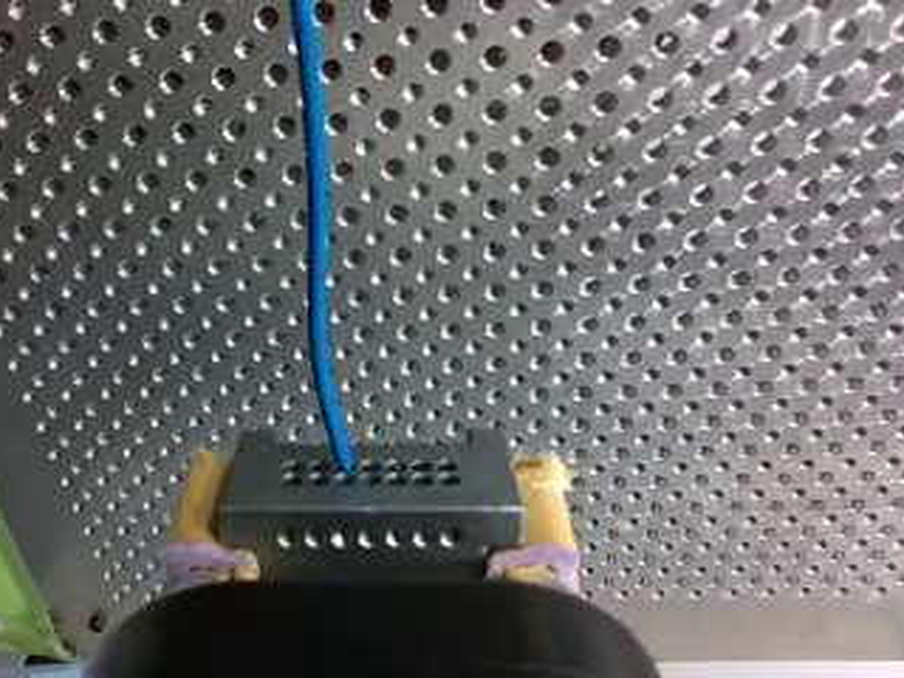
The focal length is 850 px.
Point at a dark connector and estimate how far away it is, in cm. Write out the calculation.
Location: (368, 512)
Opposite edges: (218, 505), (518, 505)
Span in pixels = 518 - 218 = 300 px
True span ≈ 3.9 cm
Depth = focal length · true span / span in pixels = 850 · 3.9 / 300 = 11.1 cm
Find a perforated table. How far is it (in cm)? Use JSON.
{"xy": [676, 283], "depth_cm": 36.1}
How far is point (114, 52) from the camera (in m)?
0.32
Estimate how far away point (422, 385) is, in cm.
40.3
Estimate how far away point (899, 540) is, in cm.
45.2
